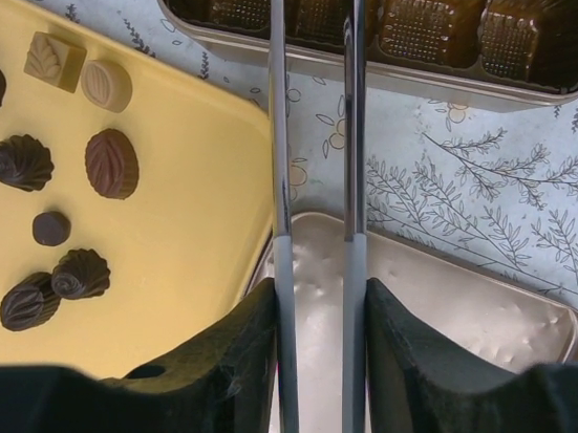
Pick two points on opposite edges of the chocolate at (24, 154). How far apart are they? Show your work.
Real size: about 2.7 cm
Edges: (10, 185), (33, 138)
Size in pixels = sqrt((33 - 10)^2 + (185 - 138)^2) = 52 px
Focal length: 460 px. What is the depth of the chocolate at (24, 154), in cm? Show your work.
Depth = focal length * real size / size in pixels = 460 * 2.7 / 52 = 23.9 cm
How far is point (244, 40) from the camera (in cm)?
17.6
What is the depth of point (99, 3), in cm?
22.8
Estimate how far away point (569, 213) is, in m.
0.245
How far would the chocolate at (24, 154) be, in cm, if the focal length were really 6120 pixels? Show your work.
Depth = focal length * real size / size in pixels = 6120 * 2.7 / 52 = 317.8 cm
